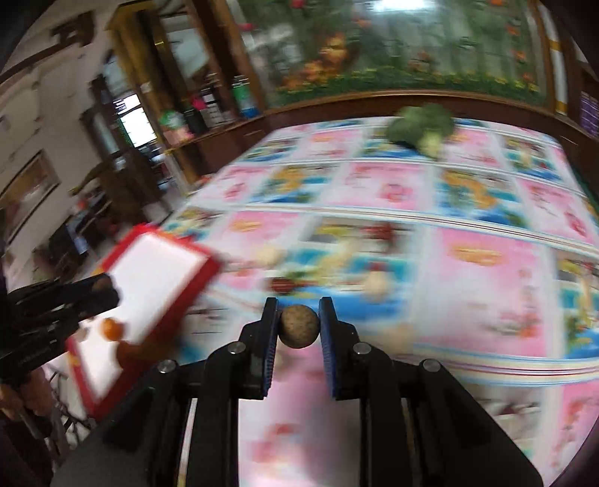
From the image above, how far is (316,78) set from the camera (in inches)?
42.02

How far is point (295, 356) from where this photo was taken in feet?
0.551

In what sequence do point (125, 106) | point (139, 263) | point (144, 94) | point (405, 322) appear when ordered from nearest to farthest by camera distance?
point (405, 322) → point (139, 263) → point (144, 94) → point (125, 106)

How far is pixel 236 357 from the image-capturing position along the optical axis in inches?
2.86

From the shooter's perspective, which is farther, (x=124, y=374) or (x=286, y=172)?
(x=286, y=172)

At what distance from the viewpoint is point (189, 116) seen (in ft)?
4.640

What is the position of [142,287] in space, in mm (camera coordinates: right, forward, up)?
(-229, 283, -60)

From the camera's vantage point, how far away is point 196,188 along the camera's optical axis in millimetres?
1876

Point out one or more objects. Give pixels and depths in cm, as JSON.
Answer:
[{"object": "tablecloth", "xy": [486, 281], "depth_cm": 15.1}]

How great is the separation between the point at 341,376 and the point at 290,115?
1.475 meters

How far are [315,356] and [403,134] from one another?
14.45 inches

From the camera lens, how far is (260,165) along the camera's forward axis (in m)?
0.485

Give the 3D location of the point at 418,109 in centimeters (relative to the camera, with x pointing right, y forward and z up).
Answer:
(21.1, 30.7, 23.8)

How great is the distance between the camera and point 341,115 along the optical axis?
1.127 m

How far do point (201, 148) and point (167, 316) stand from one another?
1734mm

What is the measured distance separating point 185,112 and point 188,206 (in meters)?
1.465

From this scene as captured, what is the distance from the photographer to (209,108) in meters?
1.525

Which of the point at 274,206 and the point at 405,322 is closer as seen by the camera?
the point at 405,322
